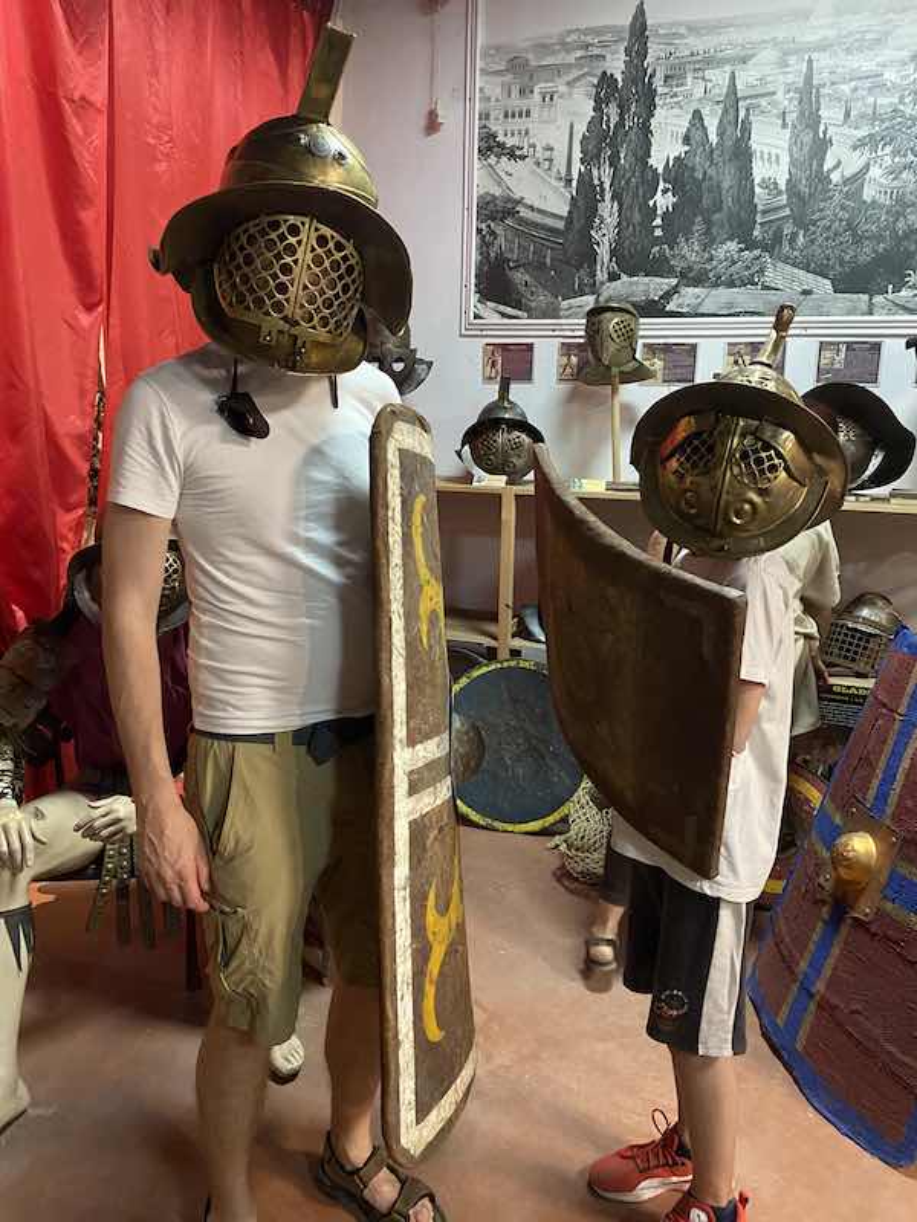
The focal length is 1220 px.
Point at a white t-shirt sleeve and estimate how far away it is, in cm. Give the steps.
Pixel: (145, 454)
Endpoints: (141, 378), (152, 515)
Size in the image = sqrt((152 - 141)^2 + (515 - 378)^2) = 137 px
Real size ≈ 20.3 cm
Depth = focal length * real size / size in the image = 1220 * 20.3 / 137 = 180.8 cm
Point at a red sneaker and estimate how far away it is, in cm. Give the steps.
Pixel: (642, 1167)
Endpoints: (592, 1190), (677, 1152)
Size in the image = sqrt((677 - 592)^2 + (1190 - 1152)^2) = 93 px
Real size ≈ 17.7 cm
Depth = focal length * real size / size in the image = 1220 * 17.7 / 93 = 232.2 cm
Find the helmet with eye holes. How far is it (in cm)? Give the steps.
Pixel: (738, 462)
Endpoints: (647, 510), (821, 419)
Size in the image = sqrt((821 - 647)^2 + (510 - 419)^2) = 196 px
Real size ≈ 30.0 cm
Depth = focal length * real size / size in the image = 1220 * 30.0 / 196 = 186.7 cm
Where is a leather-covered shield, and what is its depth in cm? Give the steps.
Pixel: (414, 804)
Endpoints: (402, 407), (427, 1146)
Size in the image = sqrt((427 - 402)^2 + (1146 - 407)^2) = 739 px
Real size ≈ 114.8 cm
Depth = focal length * real size / size in the image = 1220 * 114.8 / 739 = 189.5 cm
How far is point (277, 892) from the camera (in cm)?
191.4
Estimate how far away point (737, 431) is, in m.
1.846
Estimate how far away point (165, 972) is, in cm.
302.4
